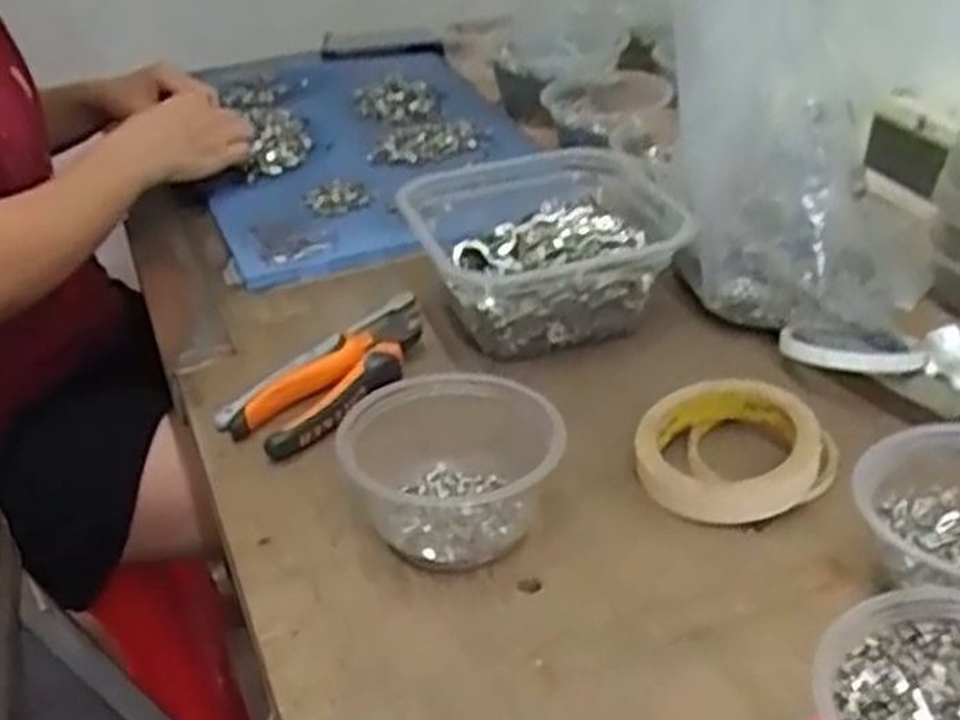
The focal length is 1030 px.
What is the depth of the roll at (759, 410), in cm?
57.4
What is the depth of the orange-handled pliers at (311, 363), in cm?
67.3
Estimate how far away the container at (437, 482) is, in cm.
54.8
